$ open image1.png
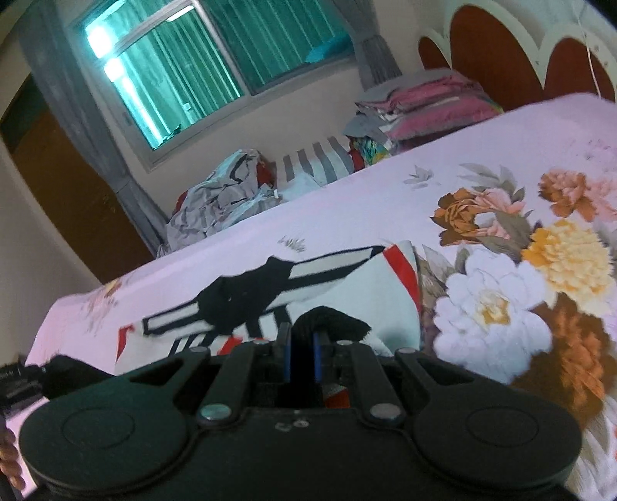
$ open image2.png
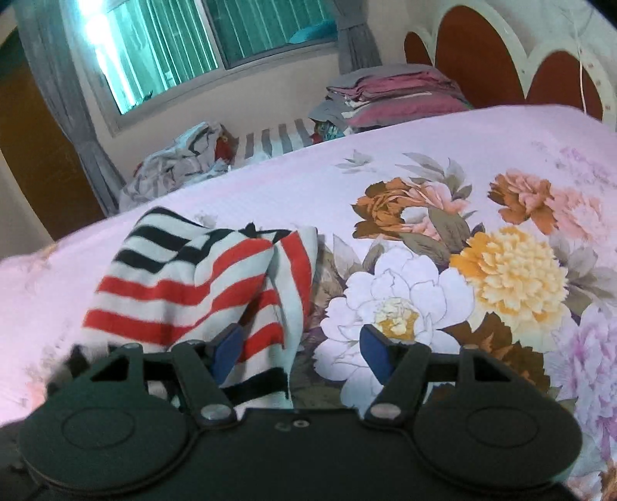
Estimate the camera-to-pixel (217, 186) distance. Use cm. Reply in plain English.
Roughly 45.5 cm from the viewpoint.
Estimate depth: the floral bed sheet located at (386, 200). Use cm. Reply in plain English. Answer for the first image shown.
It's about 41.1 cm away.
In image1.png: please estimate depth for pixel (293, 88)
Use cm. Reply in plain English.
Roughly 156.4 cm.
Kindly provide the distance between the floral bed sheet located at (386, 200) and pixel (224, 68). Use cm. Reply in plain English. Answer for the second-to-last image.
I'd say 173.9 cm.
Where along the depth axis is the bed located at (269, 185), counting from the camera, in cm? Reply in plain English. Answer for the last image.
It's 40.5 cm away.
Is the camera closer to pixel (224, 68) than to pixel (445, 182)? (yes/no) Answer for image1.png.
no
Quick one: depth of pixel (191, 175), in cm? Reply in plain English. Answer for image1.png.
About 180.5 cm from the camera.
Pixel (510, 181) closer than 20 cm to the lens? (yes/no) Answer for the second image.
no
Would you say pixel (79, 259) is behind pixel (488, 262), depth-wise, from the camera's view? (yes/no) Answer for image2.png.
yes
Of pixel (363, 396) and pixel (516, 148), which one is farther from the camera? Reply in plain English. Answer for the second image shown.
Pixel (516, 148) is farther.
